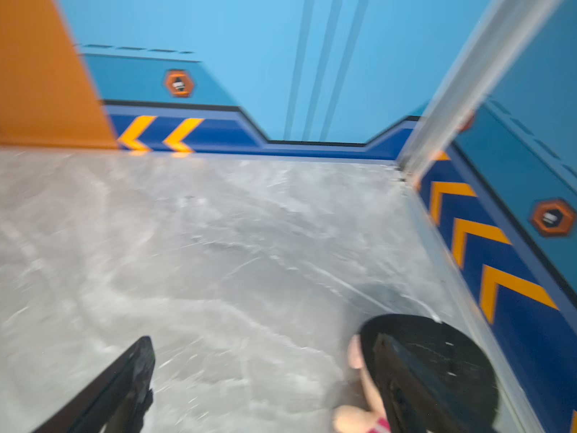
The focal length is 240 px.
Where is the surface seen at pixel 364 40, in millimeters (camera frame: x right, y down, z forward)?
(110, -243, 364)

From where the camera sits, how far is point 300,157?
0.484m

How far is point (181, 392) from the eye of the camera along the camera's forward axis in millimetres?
243

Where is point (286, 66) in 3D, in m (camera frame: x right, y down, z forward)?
(-0.005, -0.219, 0.375)

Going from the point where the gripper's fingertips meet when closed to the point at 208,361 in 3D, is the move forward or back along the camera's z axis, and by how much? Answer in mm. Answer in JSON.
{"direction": "forward", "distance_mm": 168}

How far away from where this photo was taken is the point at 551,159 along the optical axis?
0.328 m

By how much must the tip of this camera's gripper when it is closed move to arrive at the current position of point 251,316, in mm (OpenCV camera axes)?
(-36, 67, 202)

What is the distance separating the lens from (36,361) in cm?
23.0

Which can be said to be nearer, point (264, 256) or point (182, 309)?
point (182, 309)

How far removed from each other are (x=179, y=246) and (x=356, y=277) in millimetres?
250

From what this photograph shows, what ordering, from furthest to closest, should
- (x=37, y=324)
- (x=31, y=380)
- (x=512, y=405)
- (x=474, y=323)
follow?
(x=474, y=323) → (x=512, y=405) → (x=37, y=324) → (x=31, y=380)

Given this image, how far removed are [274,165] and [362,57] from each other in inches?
8.27

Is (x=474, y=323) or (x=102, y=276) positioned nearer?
(x=102, y=276)

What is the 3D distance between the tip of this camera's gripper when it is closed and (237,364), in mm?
206

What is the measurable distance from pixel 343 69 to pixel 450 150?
0.792 feet

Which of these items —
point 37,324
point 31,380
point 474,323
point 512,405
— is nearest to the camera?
point 31,380

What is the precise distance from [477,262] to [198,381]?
434 mm

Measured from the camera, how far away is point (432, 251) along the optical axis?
1.328 feet

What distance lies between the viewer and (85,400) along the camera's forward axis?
0.198ft

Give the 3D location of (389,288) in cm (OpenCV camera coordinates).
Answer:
(13.6, 9.2, 35.0)

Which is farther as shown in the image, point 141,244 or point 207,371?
point 141,244

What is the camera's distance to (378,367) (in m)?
0.099

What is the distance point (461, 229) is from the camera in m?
0.445

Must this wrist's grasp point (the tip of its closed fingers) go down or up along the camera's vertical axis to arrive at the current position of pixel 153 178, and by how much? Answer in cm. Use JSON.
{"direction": "up", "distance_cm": 10.9}

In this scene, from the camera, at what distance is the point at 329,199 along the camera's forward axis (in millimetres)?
426

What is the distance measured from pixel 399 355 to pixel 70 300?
13.89 inches

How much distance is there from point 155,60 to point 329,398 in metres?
0.470
